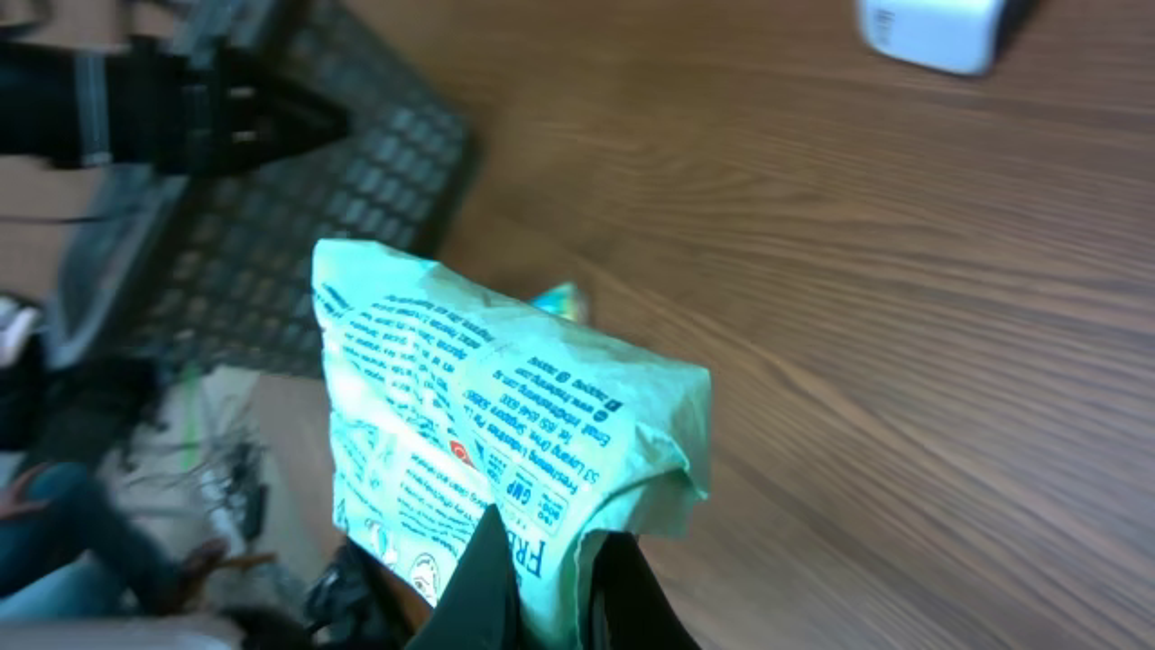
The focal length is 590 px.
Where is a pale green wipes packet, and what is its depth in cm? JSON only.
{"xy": [502, 407], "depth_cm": 8.6}
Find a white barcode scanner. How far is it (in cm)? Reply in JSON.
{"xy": [948, 35], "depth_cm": 36.3}
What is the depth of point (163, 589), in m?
1.839
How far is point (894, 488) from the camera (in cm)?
33.6
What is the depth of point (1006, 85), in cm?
36.9
